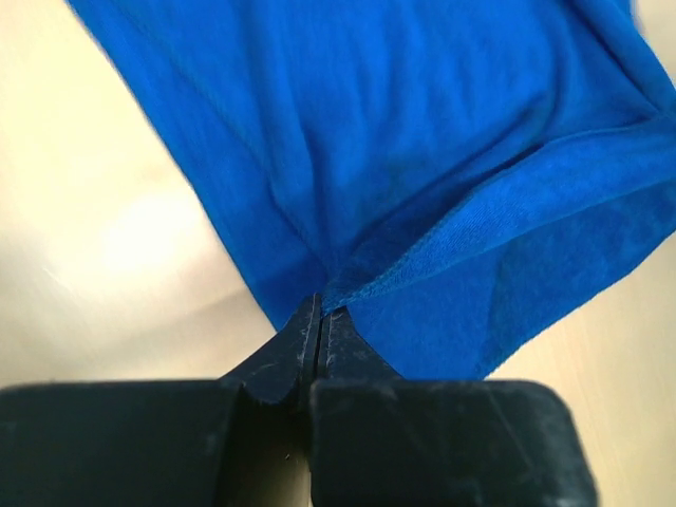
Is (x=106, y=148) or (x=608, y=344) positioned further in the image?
(x=608, y=344)

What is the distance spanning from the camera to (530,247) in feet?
0.74

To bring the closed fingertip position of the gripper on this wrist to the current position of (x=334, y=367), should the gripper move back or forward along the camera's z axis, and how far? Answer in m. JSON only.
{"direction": "back", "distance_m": 0.066}

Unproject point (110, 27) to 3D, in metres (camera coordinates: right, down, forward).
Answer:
(-0.098, -0.099, 0.174)

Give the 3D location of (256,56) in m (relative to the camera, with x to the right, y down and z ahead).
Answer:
(-0.038, -0.091, 0.185)

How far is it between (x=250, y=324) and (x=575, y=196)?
17.4cm

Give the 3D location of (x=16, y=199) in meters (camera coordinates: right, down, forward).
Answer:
(-0.138, -0.026, 0.174)

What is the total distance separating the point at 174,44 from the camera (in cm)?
17.8

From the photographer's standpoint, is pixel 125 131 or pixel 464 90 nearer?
pixel 125 131

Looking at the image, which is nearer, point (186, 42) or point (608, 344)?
point (186, 42)

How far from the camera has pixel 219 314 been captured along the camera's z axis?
0.659 feet

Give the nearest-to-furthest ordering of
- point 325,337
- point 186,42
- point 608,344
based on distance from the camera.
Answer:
point 325,337 → point 186,42 → point 608,344

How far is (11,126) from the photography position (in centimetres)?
17.1

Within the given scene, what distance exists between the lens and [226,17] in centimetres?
18.3

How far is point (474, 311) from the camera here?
0.724ft

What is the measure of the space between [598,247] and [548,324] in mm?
53

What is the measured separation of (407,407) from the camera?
0.107 ft

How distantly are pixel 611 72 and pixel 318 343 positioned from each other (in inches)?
9.44

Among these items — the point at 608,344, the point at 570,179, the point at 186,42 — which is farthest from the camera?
the point at 608,344

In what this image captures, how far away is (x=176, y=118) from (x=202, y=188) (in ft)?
0.11

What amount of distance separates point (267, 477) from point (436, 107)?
19.5 cm

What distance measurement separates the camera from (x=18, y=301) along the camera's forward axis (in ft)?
0.58

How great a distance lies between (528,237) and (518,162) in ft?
0.13

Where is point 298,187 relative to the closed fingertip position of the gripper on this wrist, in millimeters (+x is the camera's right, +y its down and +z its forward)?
(-14, -50, 45)

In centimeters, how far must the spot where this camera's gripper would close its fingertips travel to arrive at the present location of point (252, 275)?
6.1

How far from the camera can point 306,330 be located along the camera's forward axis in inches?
4.23

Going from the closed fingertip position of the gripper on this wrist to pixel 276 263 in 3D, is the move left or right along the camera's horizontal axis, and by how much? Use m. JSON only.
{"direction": "left", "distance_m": 0.025}
